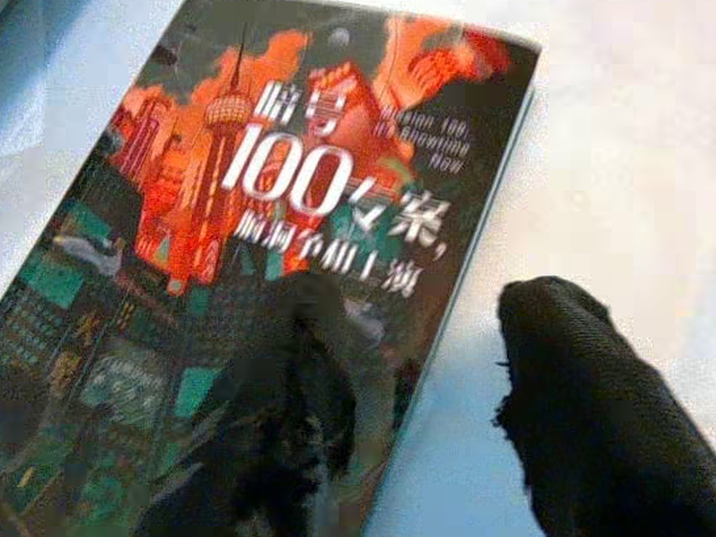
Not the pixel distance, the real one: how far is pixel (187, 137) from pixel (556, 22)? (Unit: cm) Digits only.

14.8

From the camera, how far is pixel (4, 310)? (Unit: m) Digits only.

0.190

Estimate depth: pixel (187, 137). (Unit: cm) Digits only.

19.4

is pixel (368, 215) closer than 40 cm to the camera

Yep.

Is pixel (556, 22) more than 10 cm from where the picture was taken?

Yep.

